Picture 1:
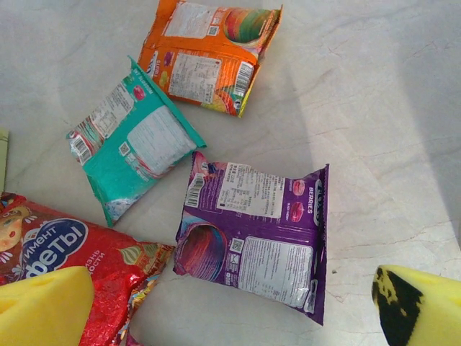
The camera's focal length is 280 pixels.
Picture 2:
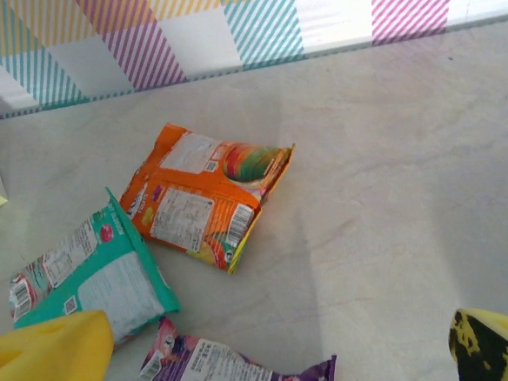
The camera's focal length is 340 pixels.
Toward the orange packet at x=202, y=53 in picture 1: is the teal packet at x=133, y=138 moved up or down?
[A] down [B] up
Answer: B
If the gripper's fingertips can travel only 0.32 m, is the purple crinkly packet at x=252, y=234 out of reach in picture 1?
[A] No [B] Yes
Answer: A
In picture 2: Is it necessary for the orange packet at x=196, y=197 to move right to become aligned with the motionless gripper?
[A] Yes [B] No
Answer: A
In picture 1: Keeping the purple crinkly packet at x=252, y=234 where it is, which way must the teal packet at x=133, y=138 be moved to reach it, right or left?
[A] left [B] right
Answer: B
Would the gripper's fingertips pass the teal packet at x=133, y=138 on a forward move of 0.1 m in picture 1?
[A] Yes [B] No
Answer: B
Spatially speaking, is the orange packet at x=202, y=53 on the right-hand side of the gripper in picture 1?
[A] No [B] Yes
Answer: A
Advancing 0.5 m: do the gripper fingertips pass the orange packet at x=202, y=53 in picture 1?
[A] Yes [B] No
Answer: A
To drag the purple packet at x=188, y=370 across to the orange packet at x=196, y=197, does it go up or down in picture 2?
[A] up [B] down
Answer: A
